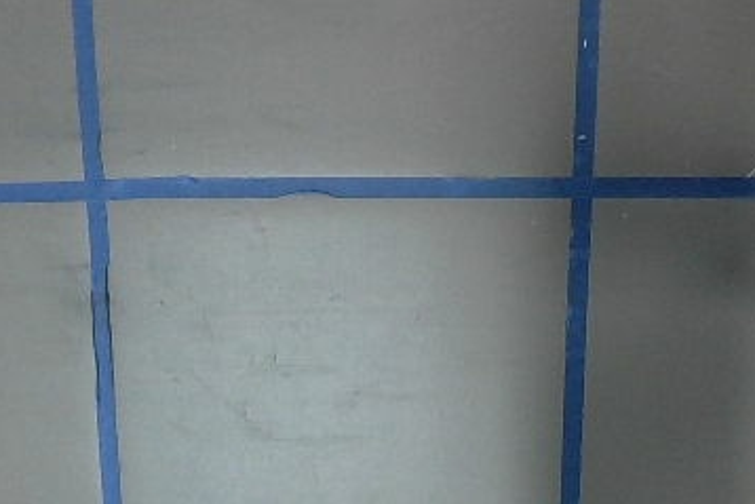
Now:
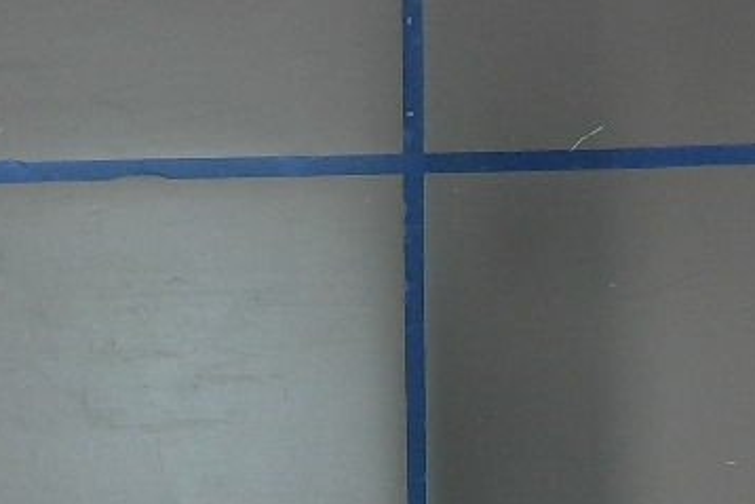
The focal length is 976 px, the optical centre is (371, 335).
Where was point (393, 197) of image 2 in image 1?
[560, 220]
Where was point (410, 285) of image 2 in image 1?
[573, 310]
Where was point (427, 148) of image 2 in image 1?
[597, 172]
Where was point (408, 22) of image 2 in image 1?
[584, 43]
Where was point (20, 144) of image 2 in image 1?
[192, 160]
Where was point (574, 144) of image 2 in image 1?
[751, 171]
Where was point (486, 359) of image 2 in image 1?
[647, 387]
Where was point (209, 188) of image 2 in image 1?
[375, 208]
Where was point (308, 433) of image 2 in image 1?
[463, 453]
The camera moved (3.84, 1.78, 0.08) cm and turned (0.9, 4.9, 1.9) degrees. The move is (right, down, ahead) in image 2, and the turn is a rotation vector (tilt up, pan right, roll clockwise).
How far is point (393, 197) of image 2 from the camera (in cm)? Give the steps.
Match in image 1: (560, 220)
Lens distortion: small
With the camera's turn undone = (560, 220) rotated by (-0.9, -4.9, -1.9) degrees = (471, 232)
Disparity in x = 471 - 393 = 78 px
Pixels from centre = 471 - 371 = 100 px
Depth = (focal length * move right - pixels from centre * move ahead) / disparity = (976 * 3.84 - 100 * 0.08) / 78 = (3747.84 - 8) / 78 = 3739.84 / 78 = 47.9 cm
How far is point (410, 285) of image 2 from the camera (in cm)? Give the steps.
Match in image 1: (573, 310)
Lens distortion: small
With the camera's turn undone = (573, 310) rotated by (-0.9, -4.9, -1.9) degrees = (487, 320)
Disparity in x = 487 - 410 = 77 px
Pixels from centre = 487 - 371 = 116 px
Depth = (focal length * move right - pixels from centre * move ahead) / disparity = (976 * 3.84 - 116 * 0.08) / 77 = (3747.84 - 9.28) / 77 = 3738.56 / 77 = 48.6 cm
